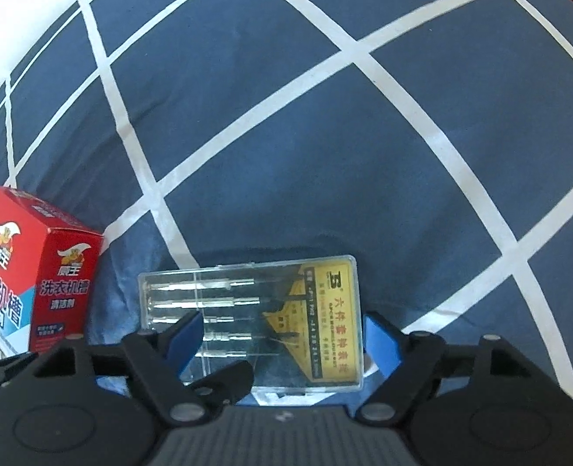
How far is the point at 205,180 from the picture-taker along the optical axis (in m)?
0.187

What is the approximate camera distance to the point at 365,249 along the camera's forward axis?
162mm

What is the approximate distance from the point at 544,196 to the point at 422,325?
103 millimetres

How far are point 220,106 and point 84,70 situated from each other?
6.75 inches

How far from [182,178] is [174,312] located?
8.0 centimetres

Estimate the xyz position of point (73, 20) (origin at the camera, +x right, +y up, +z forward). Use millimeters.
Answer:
(-248, 251, 258)

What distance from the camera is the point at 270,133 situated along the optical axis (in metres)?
0.181

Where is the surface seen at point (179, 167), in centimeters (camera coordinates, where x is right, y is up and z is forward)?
(-6.7, 4.1, 19.2)

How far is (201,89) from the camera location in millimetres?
196

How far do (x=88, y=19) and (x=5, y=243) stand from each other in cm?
25.6

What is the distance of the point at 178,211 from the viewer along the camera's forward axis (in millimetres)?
189

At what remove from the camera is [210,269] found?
0.168 metres

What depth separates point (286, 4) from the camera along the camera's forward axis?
19.0 cm

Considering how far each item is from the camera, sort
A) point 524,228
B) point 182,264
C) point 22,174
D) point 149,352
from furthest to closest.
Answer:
point 22,174 → point 182,264 → point 524,228 → point 149,352

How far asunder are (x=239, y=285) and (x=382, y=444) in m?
0.125

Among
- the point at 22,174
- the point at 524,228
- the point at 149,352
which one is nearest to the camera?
the point at 149,352

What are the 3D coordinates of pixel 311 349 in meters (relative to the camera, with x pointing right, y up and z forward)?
(0.013, -0.058, 0.154)

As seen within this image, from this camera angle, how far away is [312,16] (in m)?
0.184

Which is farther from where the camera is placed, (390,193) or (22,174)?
(22,174)

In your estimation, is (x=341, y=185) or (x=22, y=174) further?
(x=22, y=174)

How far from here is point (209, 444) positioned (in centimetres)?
4.6

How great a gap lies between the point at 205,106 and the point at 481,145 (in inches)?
6.63
